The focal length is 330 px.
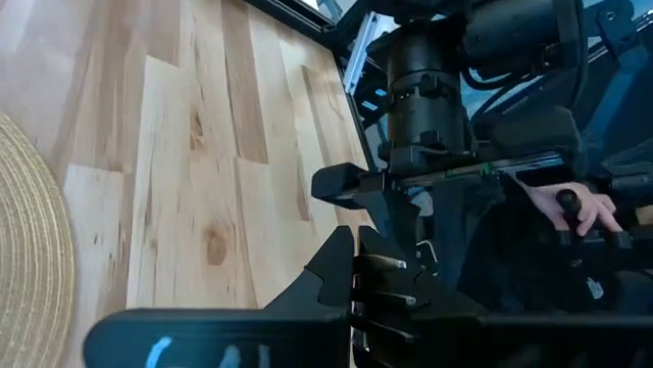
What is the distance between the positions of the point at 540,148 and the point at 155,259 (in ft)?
0.862

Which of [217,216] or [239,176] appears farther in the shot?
[239,176]

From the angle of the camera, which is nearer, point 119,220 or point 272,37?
point 119,220

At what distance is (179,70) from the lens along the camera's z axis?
358 millimetres

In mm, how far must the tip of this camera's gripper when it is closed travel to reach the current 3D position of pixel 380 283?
36

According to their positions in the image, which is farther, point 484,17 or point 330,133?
point 330,133

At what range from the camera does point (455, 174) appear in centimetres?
19.8

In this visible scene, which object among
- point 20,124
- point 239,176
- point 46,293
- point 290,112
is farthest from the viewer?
point 290,112

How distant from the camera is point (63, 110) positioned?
25.6 centimetres

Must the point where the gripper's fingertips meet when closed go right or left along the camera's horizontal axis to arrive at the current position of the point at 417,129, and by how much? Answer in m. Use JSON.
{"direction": "right", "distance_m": 0.049}

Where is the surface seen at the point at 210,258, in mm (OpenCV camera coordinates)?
(-99, 60, 278)

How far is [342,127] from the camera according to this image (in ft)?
1.737

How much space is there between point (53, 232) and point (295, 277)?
194 mm

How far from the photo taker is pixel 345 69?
2.112ft

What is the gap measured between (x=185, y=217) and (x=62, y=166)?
3.64 inches

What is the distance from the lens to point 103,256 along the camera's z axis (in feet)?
0.743

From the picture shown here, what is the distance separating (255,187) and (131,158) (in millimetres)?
118

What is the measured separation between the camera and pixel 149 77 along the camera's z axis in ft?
1.070

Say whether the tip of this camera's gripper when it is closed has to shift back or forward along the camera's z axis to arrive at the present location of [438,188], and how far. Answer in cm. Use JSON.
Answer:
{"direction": "forward", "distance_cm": 9.3}

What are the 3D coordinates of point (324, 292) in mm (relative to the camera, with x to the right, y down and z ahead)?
(-1, 20, 63)

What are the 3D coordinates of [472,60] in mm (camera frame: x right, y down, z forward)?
(98, -86, 222)

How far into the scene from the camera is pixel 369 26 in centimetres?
58.2

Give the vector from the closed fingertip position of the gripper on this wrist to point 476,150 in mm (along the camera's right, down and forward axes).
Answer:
(75, -40, 80)

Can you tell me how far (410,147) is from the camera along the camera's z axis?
0.212m

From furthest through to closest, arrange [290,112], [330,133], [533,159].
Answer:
[330,133]
[290,112]
[533,159]

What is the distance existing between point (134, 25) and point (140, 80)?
78mm

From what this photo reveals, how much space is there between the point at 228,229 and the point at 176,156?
0.082 metres
